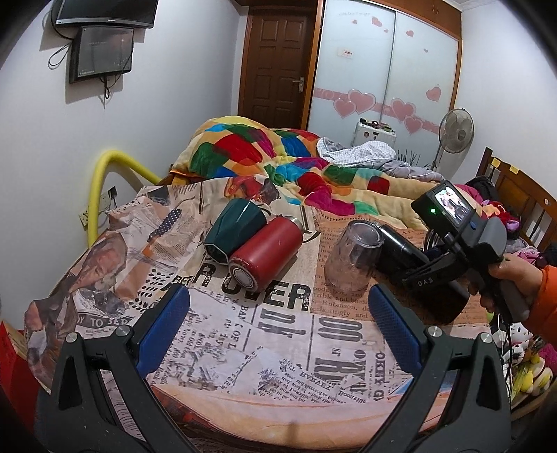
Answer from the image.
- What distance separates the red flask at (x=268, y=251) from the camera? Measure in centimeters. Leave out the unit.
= 26.7
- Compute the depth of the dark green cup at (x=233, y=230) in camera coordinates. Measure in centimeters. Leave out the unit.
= 28.6
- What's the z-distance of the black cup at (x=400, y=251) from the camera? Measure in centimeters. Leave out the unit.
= 27.7
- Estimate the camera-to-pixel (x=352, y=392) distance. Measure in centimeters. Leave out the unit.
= 17.1
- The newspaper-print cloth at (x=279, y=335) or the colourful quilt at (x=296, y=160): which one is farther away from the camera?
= colourful quilt
